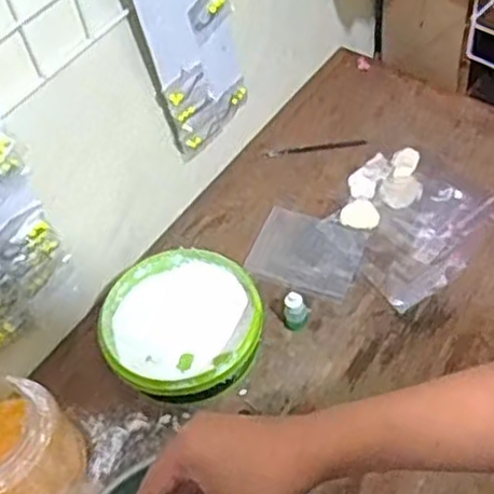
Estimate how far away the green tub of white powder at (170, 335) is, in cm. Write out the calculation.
Opposite edges: (97, 325), (264, 325)
Physical size ≈ 17.0 cm
Apparent size = 264 − 97 = 167 px
Focal length ≈ 770 px
Distance from the camera = focal length × physical size ÷ apparent size = 770 × 17.0 ÷ 167 = 78.4 cm
